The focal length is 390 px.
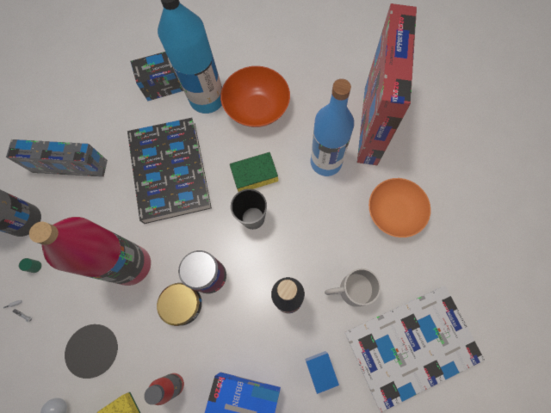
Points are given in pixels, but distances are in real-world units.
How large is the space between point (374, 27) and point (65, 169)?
837 millimetres

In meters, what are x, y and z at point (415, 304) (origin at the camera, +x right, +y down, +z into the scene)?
(0.293, 0.205, 0.791)

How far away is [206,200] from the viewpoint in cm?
86.2

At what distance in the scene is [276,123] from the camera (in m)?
0.943

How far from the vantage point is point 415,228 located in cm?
83.1

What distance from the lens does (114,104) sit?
0.975 meters

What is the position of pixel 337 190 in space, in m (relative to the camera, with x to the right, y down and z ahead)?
(0.143, -0.037, 0.886)

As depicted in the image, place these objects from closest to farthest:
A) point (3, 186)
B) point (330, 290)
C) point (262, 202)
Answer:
point (330, 290) → point (262, 202) → point (3, 186)

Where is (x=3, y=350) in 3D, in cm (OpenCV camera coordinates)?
(-54.6, 29.0, 81.7)

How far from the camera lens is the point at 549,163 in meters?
0.883

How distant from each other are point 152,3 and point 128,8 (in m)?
0.064

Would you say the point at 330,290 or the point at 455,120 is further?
the point at 455,120

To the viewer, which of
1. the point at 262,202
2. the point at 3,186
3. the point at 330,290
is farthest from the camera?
the point at 3,186

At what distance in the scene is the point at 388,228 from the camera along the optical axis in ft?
2.767

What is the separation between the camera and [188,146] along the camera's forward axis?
0.902 meters

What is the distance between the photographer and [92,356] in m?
0.801

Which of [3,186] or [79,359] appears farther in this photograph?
[3,186]

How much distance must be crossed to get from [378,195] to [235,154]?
34.7 cm

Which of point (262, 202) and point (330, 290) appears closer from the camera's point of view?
point (330, 290)

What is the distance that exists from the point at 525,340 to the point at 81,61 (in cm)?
122.4

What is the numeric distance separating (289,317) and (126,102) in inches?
25.44

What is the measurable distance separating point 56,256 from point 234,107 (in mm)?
520

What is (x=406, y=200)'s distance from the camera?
86.7 centimetres
